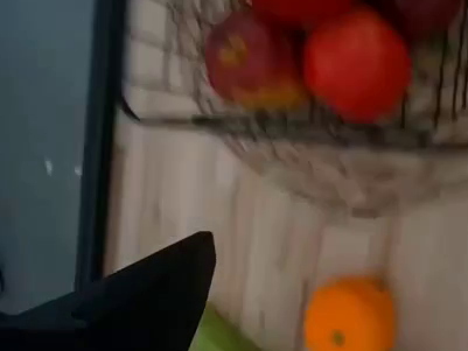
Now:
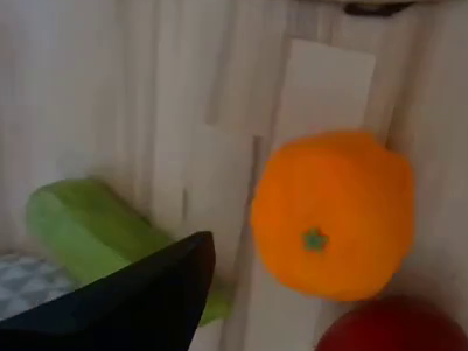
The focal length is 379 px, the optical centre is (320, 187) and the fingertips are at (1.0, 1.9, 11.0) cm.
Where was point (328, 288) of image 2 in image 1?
out of view
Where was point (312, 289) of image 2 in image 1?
out of view
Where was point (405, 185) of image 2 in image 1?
[386, 312]
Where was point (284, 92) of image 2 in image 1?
[320, 255]
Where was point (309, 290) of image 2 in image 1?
out of view
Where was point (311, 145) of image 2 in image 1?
[336, 290]
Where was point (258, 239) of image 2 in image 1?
[307, 339]
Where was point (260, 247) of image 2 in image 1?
[308, 343]
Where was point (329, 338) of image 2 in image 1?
out of view
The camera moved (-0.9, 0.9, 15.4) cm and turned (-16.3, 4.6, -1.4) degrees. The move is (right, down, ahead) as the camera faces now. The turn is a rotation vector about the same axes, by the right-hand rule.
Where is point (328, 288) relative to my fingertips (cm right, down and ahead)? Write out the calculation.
Same point in image 1: out of view, so can't triangulate
Depth by eye ≈ 14.5 cm
Right of the camera = (x - centre x) × depth / focal length = (328 - 320) × 14.5 / 379 = 0.3 cm
Down from the camera = (y - centre y) × depth / focal length = (288 - 187) × 14.5 / 379 = 3.9 cm
Offset = (right, down, depth) - fingertips = (0.3, 3.9, 14.5) - (1.0, 1.9, 11.0) = (-0.7, 2.0, 3.5) cm
Between the fingers? no
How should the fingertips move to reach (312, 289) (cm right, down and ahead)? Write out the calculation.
Same point in image 1: out of view, so can't triangulate
Depth by eye ≈ 14.9 cm
Right of the camera = (x - centre x) × depth / focal length = (312 - 320) × 14.9 / 379 = -0.3 cm
Down from the camera = (y - centre y) × depth / focal length = (289 - 187) × 14.9 / 379 = 4.0 cm
Offset = (right, down, depth) - fingertips = (-0.3, 4.0, 14.9) - (1.0, 1.9, 11.0) = (-1.3, 2.1, 3.9) cm
Between the fingers? no
